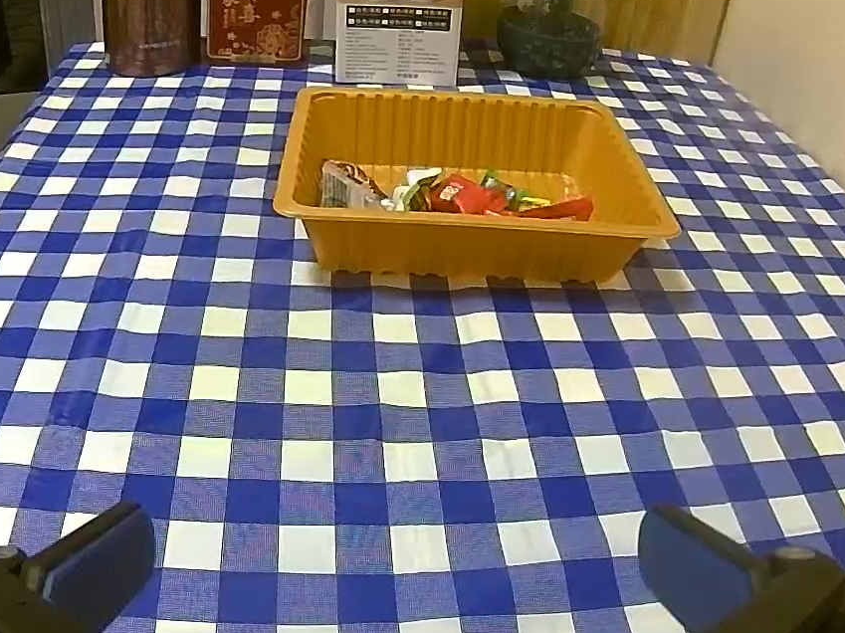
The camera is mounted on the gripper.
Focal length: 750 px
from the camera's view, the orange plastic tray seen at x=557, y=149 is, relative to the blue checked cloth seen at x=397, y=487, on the right.
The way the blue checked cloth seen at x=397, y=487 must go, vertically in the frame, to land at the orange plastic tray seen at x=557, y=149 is up.
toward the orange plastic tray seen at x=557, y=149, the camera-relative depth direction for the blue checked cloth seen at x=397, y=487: farther
